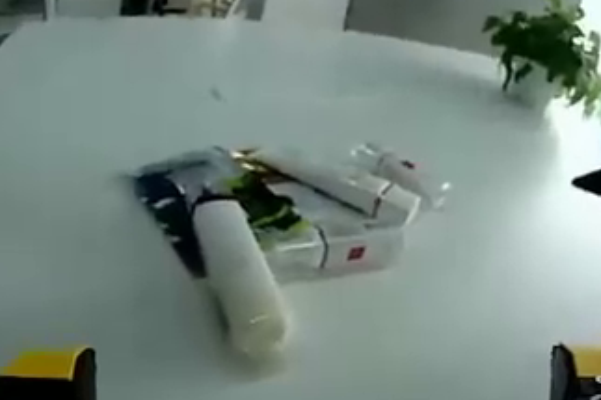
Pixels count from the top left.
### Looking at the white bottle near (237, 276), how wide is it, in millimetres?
44

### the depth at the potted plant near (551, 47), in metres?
0.896

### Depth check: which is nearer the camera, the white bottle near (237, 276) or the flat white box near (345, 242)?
white bottle

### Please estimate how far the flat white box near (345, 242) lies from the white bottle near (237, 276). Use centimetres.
10.3

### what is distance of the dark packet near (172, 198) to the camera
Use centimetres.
35.1

